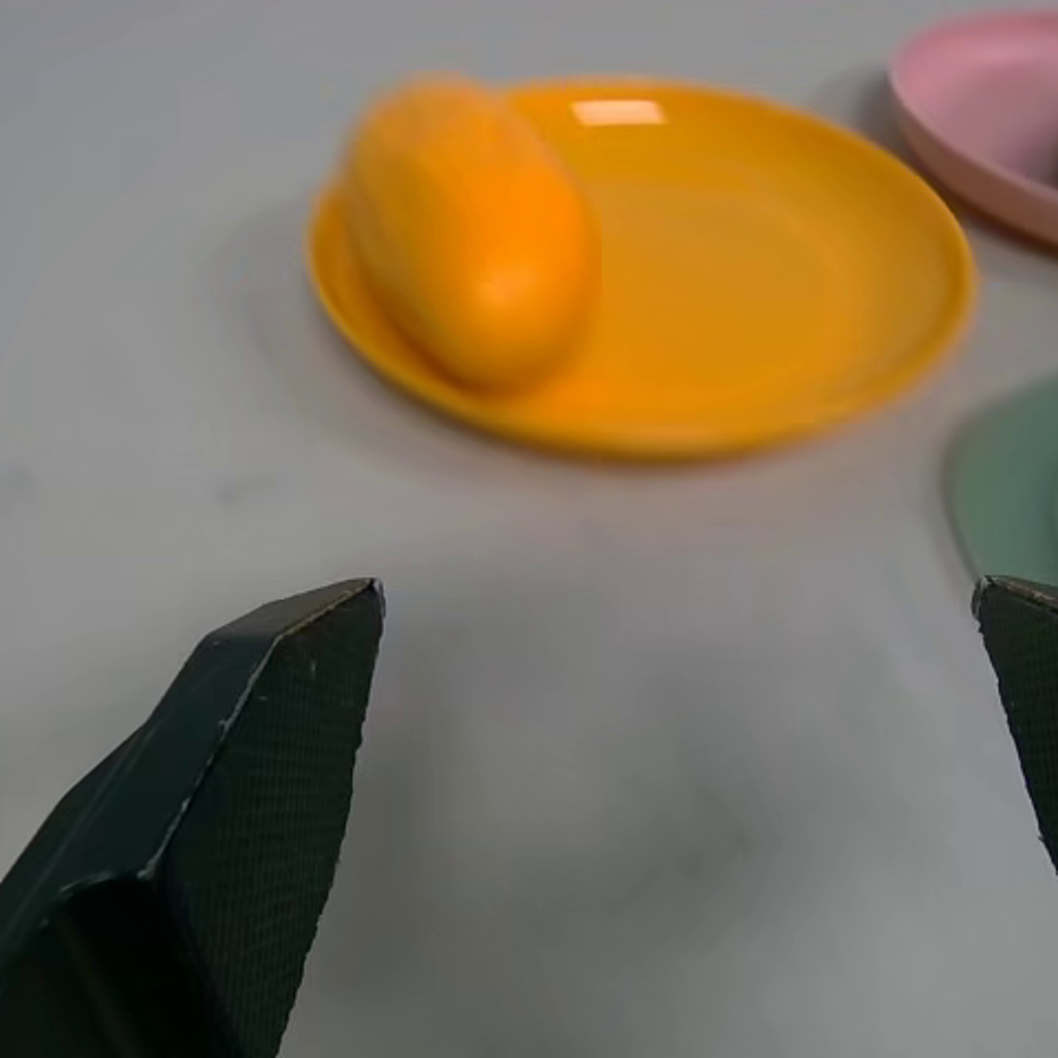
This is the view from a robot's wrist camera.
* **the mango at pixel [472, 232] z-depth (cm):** 20
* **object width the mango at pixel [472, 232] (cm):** 6
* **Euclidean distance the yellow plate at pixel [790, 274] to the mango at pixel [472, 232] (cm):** 12
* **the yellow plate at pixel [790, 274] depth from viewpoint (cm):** 28
